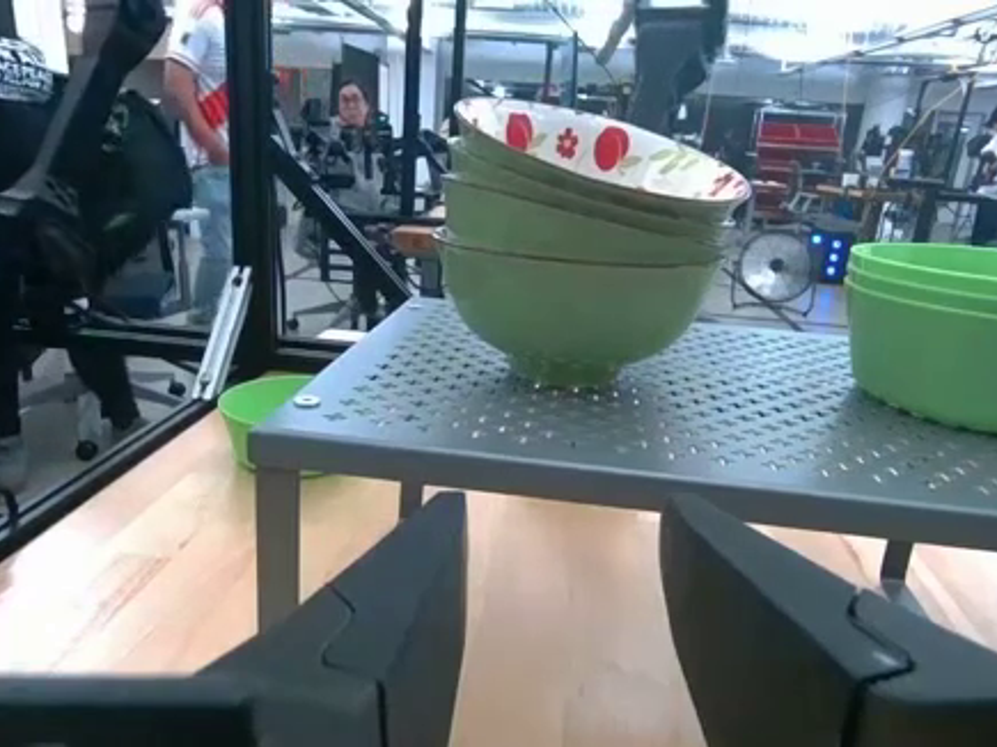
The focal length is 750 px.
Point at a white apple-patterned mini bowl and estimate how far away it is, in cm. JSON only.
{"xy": [581, 150], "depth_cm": 33.6}
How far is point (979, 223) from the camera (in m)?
3.33
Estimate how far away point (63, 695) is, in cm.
3.6
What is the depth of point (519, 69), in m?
2.83
